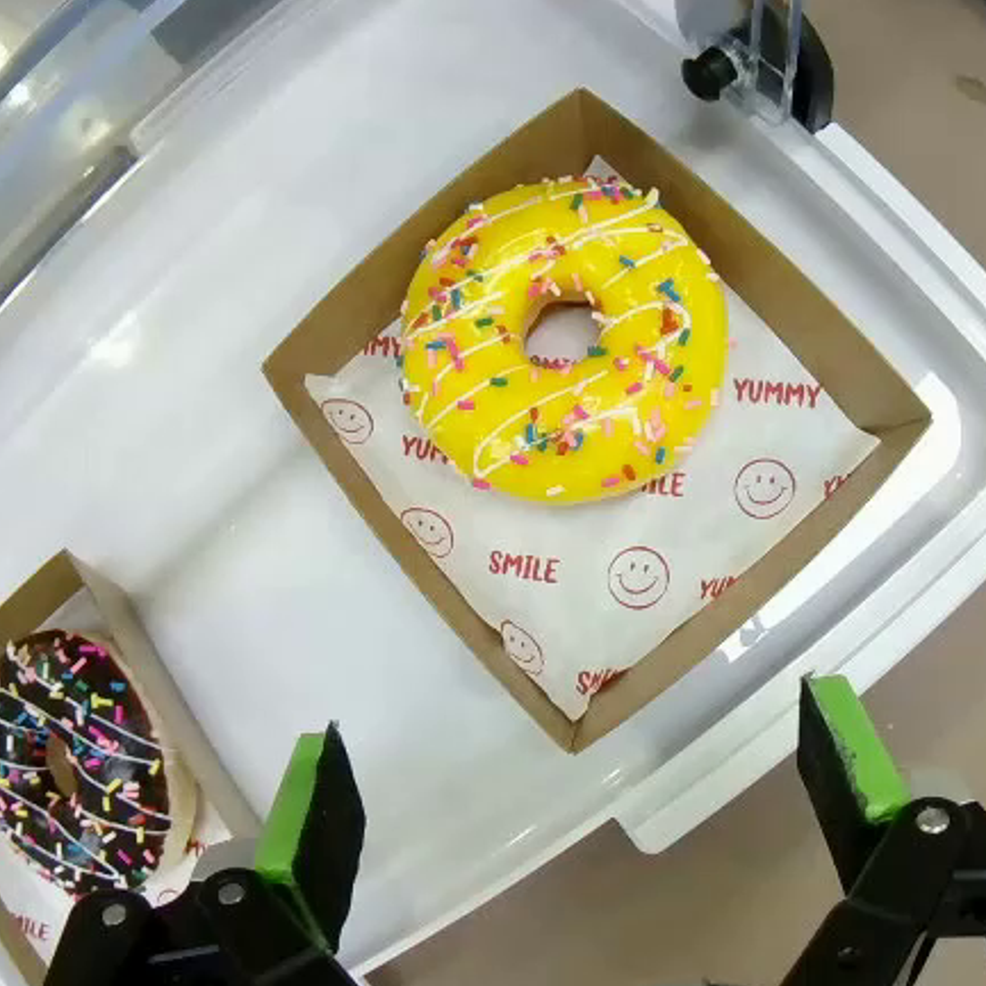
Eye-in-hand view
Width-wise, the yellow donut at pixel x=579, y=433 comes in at 3.4 in.
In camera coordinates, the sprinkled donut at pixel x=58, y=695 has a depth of 8.7 in.
